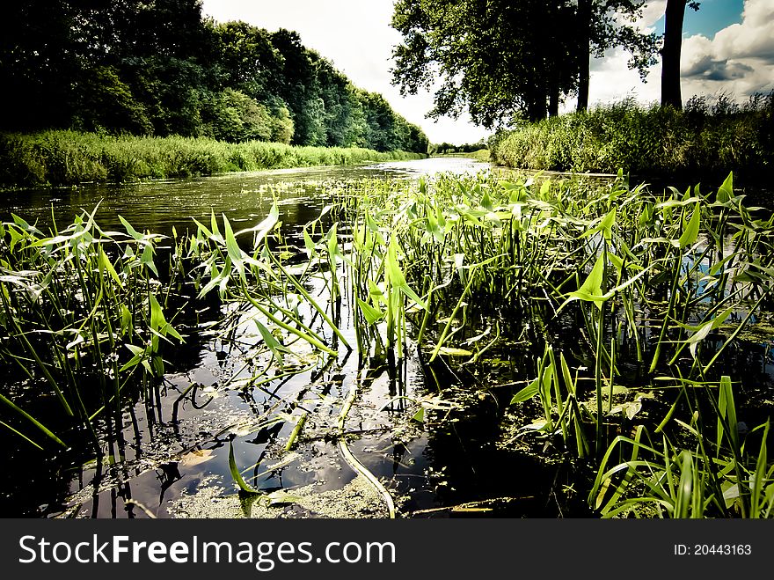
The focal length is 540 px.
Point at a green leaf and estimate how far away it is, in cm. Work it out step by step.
Position in the image: (238, 474)
Opposite edges: (229, 442), (249, 493)
Apparent size = sqrt((249 - 229)^2 + (493 - 442)^2) = 55 px
Real size: about 11.0 cm
Depth = focal length * real size / apparent size = 540 * 11.0 / 55 = 108.0 cm
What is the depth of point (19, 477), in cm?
118.9
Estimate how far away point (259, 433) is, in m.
1.355
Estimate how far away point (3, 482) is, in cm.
117.4
